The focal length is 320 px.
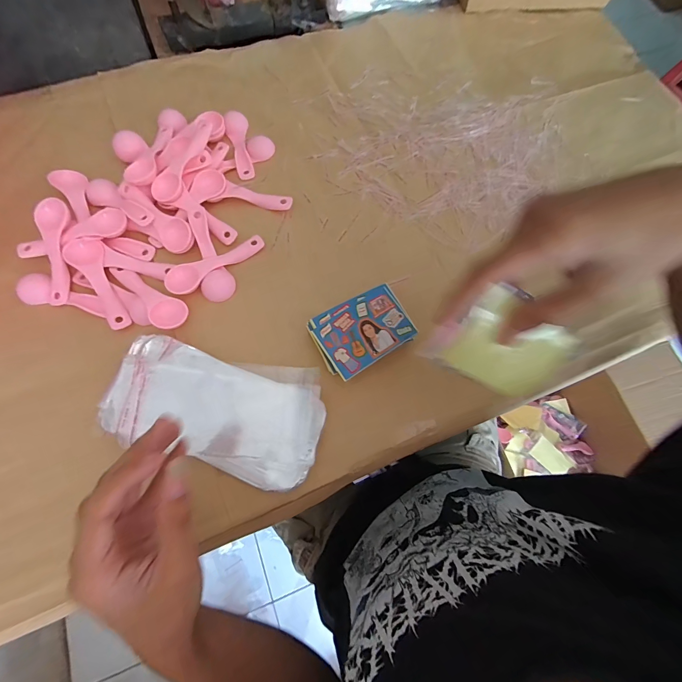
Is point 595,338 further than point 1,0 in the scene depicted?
No

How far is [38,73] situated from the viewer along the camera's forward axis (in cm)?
44.0

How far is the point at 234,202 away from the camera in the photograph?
374 millimetres

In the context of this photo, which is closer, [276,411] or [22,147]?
[276,411]

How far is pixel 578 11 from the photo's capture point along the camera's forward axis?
53.5 cm

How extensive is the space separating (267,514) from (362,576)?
0.497 feet

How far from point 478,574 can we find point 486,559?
0.02 meters

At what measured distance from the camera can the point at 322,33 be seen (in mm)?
496

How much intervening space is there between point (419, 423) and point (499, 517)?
115 millimetres

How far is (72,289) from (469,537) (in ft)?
1.61

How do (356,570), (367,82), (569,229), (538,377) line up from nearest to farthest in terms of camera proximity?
(569,229)
(538,377)
(356,570)
(367,82)

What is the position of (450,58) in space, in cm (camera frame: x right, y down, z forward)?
(16.6, -42.6, 47.7)

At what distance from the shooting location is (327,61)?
0.47m

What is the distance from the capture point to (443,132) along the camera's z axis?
425 millimetres

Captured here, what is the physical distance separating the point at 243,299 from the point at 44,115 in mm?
383

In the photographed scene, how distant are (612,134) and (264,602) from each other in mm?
1385

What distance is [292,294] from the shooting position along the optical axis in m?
0.35

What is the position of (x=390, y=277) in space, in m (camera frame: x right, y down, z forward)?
(0.058, -0.074, 0.371)

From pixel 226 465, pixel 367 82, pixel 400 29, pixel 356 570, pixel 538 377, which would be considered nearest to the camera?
pixel 538 377

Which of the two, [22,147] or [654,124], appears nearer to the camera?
[22,147]

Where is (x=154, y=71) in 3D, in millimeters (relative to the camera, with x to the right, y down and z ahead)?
(-262, -379, 445)

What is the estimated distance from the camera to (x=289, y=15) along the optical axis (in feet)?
1.58

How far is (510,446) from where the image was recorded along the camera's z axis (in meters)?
0.83
